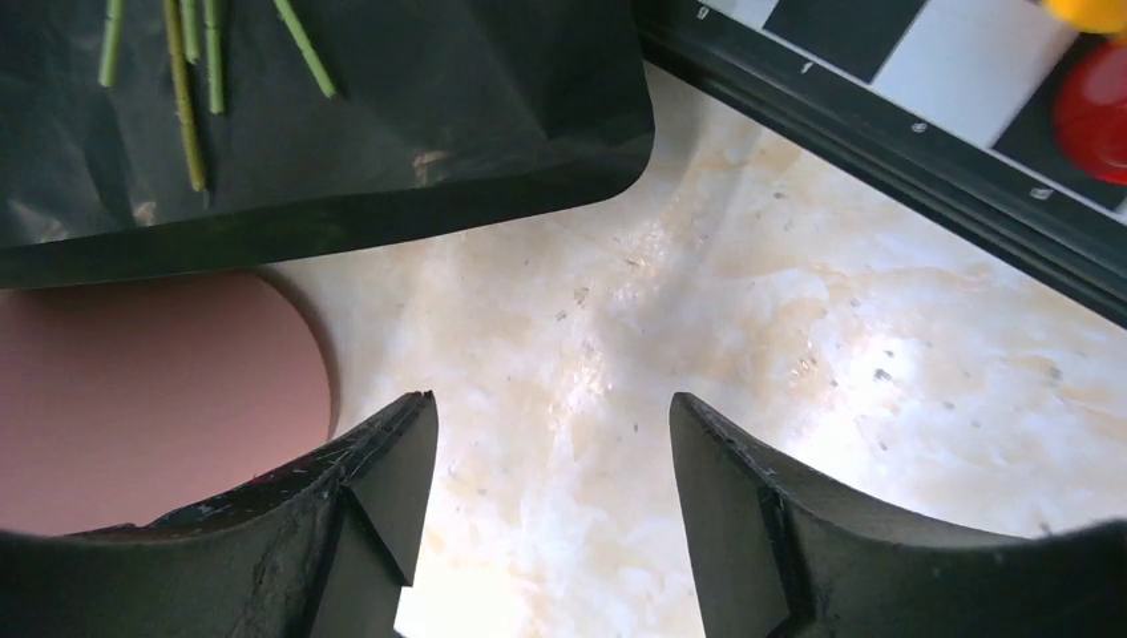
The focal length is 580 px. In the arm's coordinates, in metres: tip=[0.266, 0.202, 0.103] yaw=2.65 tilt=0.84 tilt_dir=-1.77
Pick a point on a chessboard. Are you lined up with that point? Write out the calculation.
Chessboard: pixel (909, 85)
Spot straight below the gripper: (618, 358)
Offset right in the picture: about 0.091 m
Offset up in the picture: about 0.087 m
Picture right, in the arm's axes = (cos(yaw), sin(yaw)) = (cos(2.65), sin(2.65)) = (-0.882, 0.472)
Picture up, in the arm's axes = (-sin(yaw), cos(yaw)) = (-0.472, -0.882)
Move = offset right * picture right + offset up * picture up = 0.091 * (-0.882, 0.472) + 0.087 * (-0.472, -0.882) = (-0.121, -0.034) m
Target = tip + move = (0.266, 0.202) + (-0.121, -0.034) = (0.145, 0.168) m
Length of the move = sqrt((-0.121)^2 + (-0.034)^2) = 0.126 m
Lined up (within 0.02 m)? 0.126 >= 0.02, so no
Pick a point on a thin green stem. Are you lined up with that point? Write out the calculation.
Thin green stem: pixel (307, 53)
Spot straight below the gripper: (618, 358)
Offset right in the picture: about -0.137 m
Offset up in the picture: about 0.129 m
Picture right, in the arm's axes = (cos(yaw), sin(yaw)) = (cos(2.65), sin(2.65)) = (-0.882, 0.472)
Picture up, in the arm's axes = (-sin(yaw), cos(yaw)) = (-0.472, -0.882)
Move = offset right * picture right + offset up * picture up = -0.137 * (-0.882, 0.472) + 0.129 * (-0.472, -0.882) = (0.060, -0.178) m
Target = tip + move = (0.266, 0.202) + (0.060, -0.178) = (0.326, 0.024) m
Length of the move = sqrt(0.060^2 + (-0.178)^2) = 0.188 m
Lined up (within 0.02 m)? 0.188 >= 0.02, so no
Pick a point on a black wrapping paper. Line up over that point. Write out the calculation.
Black wrapping paper: pixel (483, 126)
Spot straight below the gripper: (618, 358)
Offset right in the picture: about -0.055 m
Offset up in the picture: about 0.093 m
Picture right, in the arm's axes = (cos(yaw), sin(yaw)) = (cos(2.65), sin(2.65)) = (-0.882, 0.472)
Picture up, in the arm's axes = (-sin(yaw), cos(yaw)) = (-0.472, -0.882)
Move = offset right * picture right + offset up * picture up = -0.055 * (-0.882, 0.472) + 0.093 * (-0.472, -0.882) = (0.005, -0.108) m
Target = tip + move = (0.266, 0.202) + (0.005, -0.108) = (0.271, 0.094) m
Length of the move = sqrt(0.005^2 + (-0.108)^2) = 0.108 m
Lined up before the move (within 0.02 m)? 0.108 >= 0.02, so no
